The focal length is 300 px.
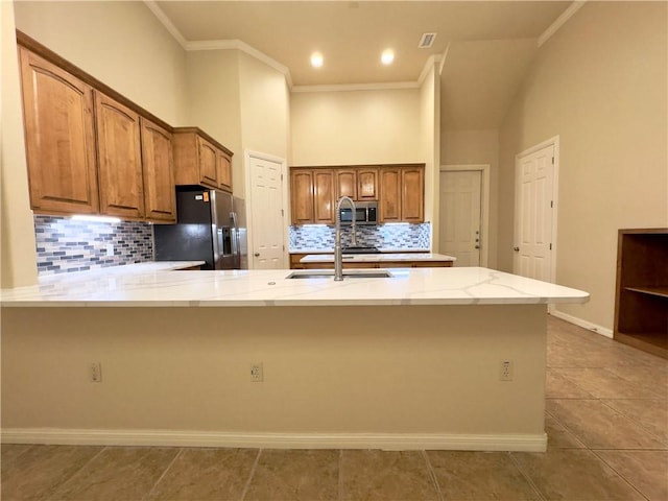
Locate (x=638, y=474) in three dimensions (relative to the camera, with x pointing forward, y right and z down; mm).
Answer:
(1379, 1405, 1034)

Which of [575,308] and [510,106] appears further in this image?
[510,106]

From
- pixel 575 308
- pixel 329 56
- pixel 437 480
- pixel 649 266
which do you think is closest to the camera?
pixel 437 480

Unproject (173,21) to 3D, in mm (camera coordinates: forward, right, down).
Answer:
(3555, -1907, -2727)

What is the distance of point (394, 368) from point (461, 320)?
425mm

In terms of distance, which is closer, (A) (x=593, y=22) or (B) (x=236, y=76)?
(A) (x=593, y=22)

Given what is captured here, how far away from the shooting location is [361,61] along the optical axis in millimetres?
4371

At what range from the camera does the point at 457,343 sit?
1526 mm

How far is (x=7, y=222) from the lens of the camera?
5.03 feet

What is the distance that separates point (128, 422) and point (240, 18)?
4.12m

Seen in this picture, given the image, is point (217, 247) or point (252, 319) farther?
point (217, 247)

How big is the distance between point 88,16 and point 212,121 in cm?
161

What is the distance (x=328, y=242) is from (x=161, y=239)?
9.03 feet

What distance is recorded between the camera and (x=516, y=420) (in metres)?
1.54

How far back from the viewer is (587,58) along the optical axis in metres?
3.22

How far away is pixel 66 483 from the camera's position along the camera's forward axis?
1362 millimetres

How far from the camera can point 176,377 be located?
1.59 m

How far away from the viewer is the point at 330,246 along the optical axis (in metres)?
5.37

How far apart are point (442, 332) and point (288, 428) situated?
95 centimetres

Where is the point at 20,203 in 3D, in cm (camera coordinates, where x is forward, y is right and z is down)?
(159, -167, -25)

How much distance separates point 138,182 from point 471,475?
3108mm

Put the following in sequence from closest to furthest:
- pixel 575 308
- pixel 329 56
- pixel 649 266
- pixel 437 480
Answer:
pixel 437 480
pixel 649 266
pixel 575 308
pixel 329 56

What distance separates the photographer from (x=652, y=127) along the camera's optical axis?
8.55ft
